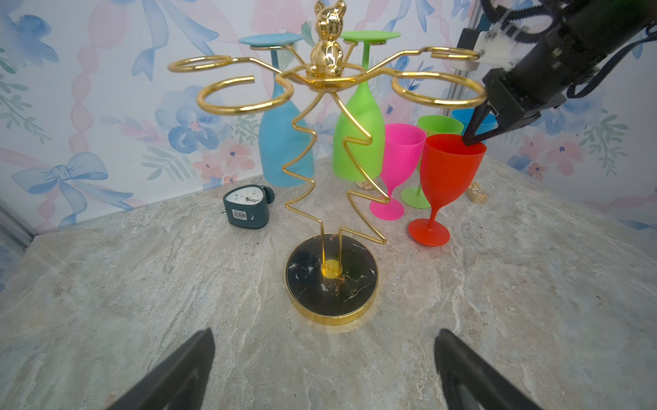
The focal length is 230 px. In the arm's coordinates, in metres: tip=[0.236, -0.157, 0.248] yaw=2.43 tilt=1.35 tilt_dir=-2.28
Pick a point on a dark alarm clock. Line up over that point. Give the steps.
Dark alarm clock: pixel (247, 207)
Spot straight below the gripper: below the image
Offset right in the image ≈ -0.144 m
Offset up in the image ≈ 0.309 m
Image right, in the arm's axes = (cos(yaw), sin(yaw)) = (cos(2.43), sin(2.43)) = (-0.757, 0.653)
Image up, in the arm's axes = (-sin(yaw), cos(yaw)) = (-0.653, -0.757)
Move = offset right × image right + offset up × image up = -0.144 × (-0.757, 0.653) + 0.309 × (-0.653, -0.757) = (-0.093, -0.328) m
Goal = tip + move = (0.236, -0.157) + (-0.093, -0.328) = (0.143, -0.485) m
Length of the move = √((-0.093)² + (-0.328)²) = 0.341 m
Lined up before moving (within 0.02 m)? 0.341 ≥ 0.02, so no
